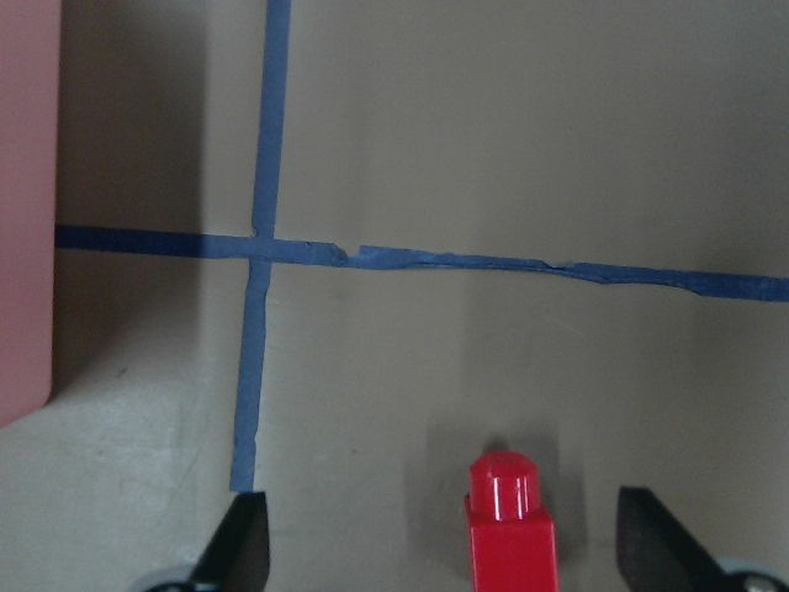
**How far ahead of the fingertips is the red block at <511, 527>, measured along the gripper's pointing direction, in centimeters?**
The red block at <511, 527> is 5 cm ahead.

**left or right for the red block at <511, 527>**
Right!

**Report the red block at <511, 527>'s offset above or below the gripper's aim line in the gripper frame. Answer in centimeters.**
Shift 3 cm down.

